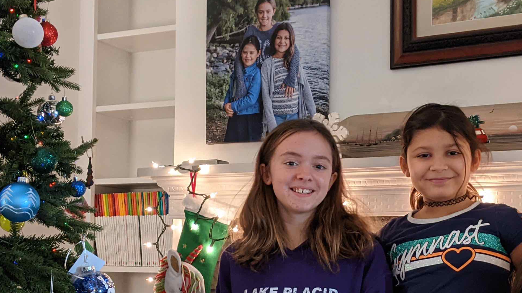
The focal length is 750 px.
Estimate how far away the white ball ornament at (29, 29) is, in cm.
162.8
